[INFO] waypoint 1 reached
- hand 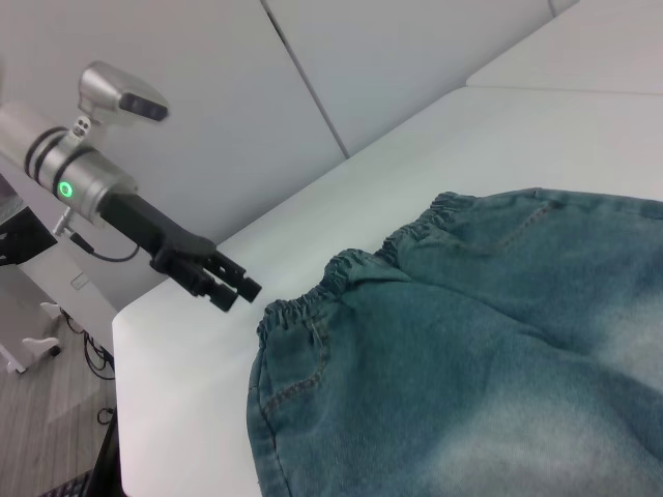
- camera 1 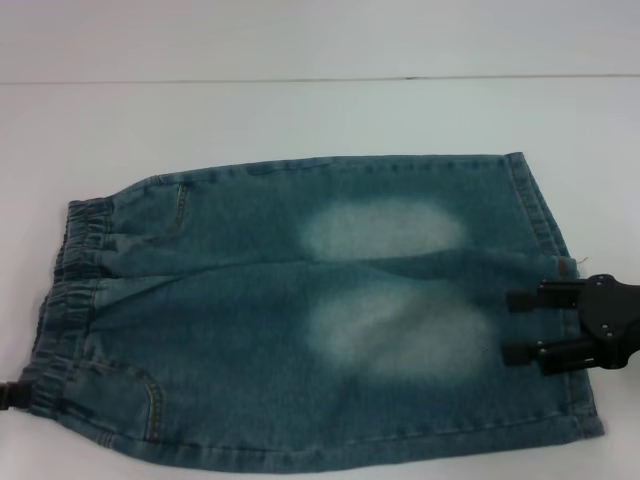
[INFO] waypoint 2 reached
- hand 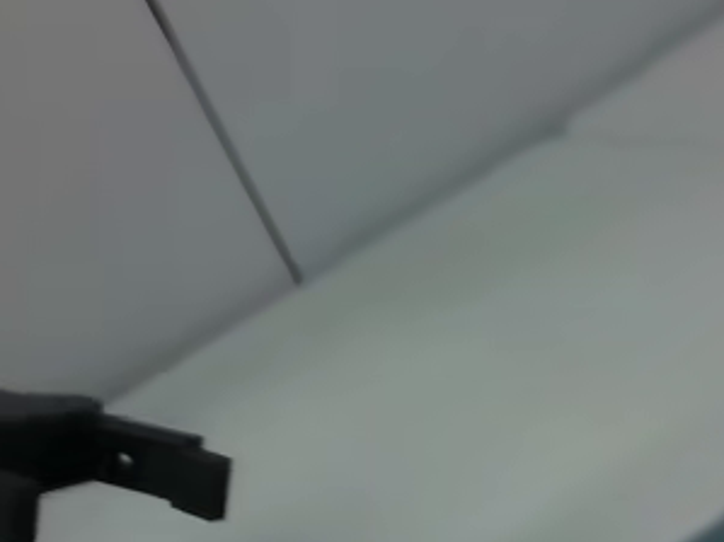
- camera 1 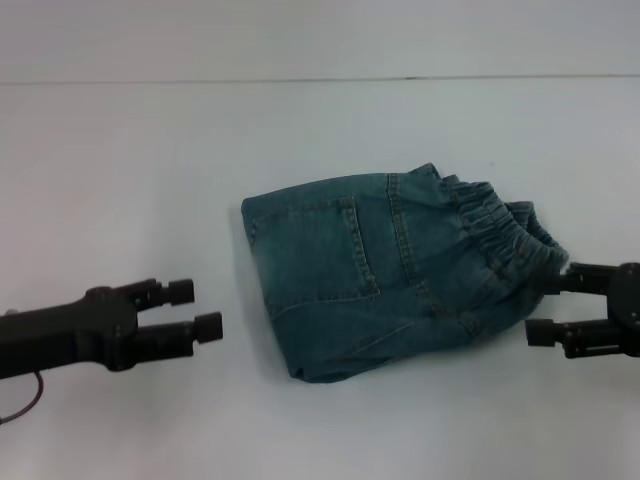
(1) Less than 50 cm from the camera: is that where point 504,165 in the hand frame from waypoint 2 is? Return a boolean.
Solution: False
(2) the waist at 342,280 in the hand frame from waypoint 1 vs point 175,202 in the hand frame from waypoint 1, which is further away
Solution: point 175,202 in the hand frame from waypoint 1
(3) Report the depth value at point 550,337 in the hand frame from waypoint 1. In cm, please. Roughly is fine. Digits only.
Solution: 41
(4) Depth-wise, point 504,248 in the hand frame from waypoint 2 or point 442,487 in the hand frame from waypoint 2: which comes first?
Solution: point 442,487 in the hand frame from waypoint 2
